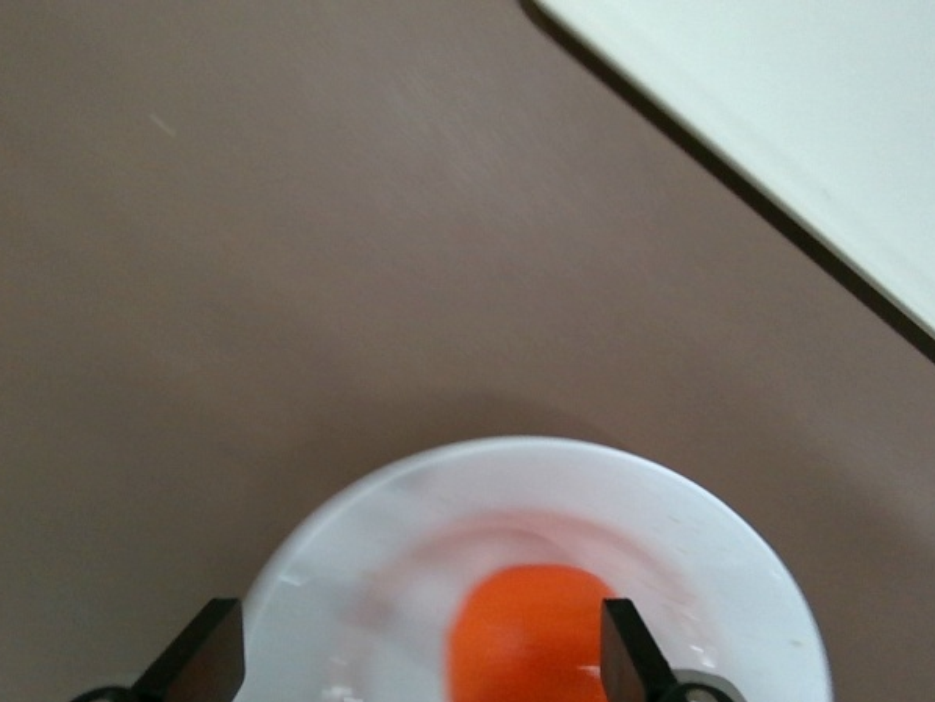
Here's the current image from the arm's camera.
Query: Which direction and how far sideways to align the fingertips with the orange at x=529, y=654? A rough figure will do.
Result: I'd say 4 cm right.
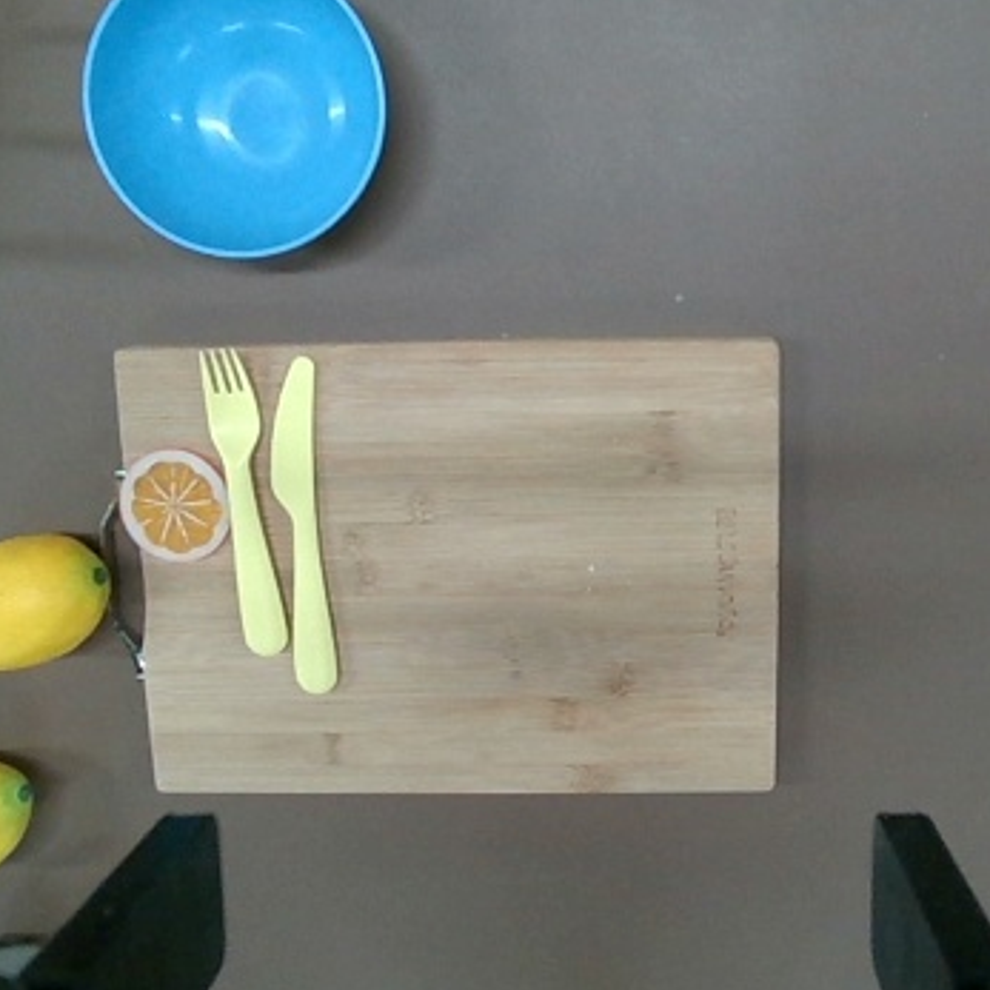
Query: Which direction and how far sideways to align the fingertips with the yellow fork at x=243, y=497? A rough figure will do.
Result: I'd say 18 cm left.
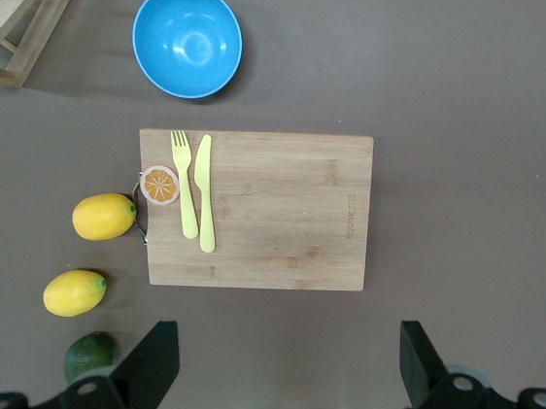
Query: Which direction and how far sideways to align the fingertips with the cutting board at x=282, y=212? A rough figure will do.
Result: I'd say 4 cm left.
